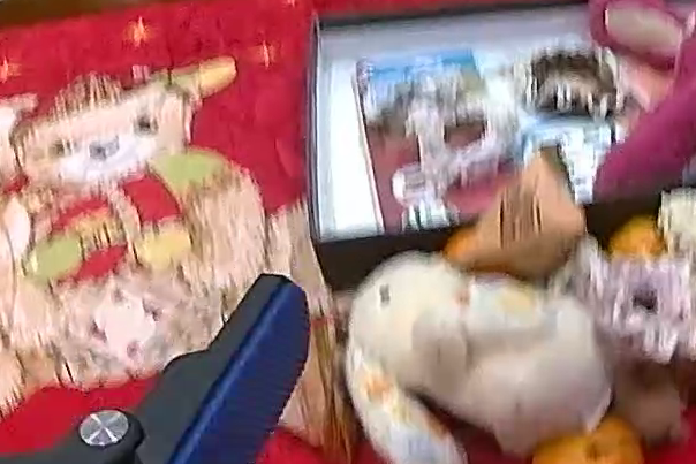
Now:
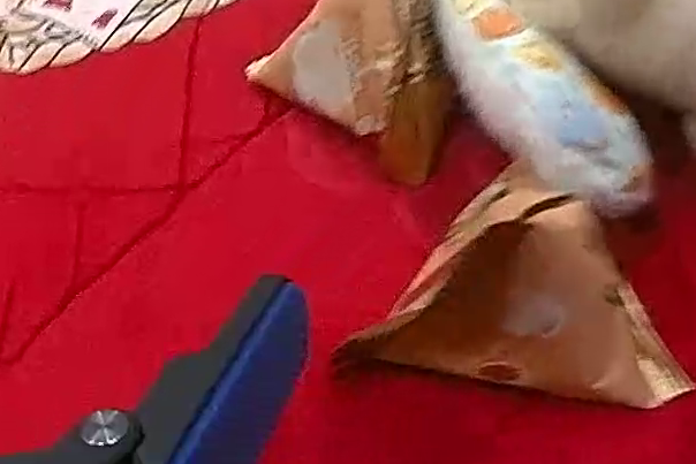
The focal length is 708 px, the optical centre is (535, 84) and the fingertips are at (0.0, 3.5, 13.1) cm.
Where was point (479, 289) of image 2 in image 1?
out of view
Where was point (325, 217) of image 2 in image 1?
out of view
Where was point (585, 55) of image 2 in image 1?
[432, 403]
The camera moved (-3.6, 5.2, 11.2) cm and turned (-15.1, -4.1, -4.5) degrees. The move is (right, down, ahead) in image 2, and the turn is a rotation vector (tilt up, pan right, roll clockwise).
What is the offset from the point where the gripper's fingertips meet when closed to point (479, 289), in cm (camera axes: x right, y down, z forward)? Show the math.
Same point in image 1: out of view, so can't triangulate
Depth ≈ 11.1 cm
Right of the camera = (x − centre x) × depth ÷ focal length = (479 − 535) × 11.1 ÷ 708 = -0.9 cm
Down from the camera = (y − centre y) × depth ÷ focal length = (289 − 84) × 11.1 ÷ 708 = 3.2 cm
Offset = (right, down, depth) − fingertips = (-0.9, 3.2, 11.1) − (0.0, 3.5, 13.1) = (-0.9, -0.3, -2.0) cm
Is that point where the fingertips would close? yes
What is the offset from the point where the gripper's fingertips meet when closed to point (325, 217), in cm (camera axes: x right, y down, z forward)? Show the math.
Same point in image 1: out of view, so can't triangulate
Depth ≈ 15.0 cm
Right of the camera ≈ -4.7 cm
Down from the camera ≈ 2.9 cm
Offset = (right, down, depth) − fingertips = (-4.7, 2.9, 15.0) − (0.0, 3.5, 13.1) = (-4.7, -0.6, 1.9) cm
Is that point where the fingertips would close? no
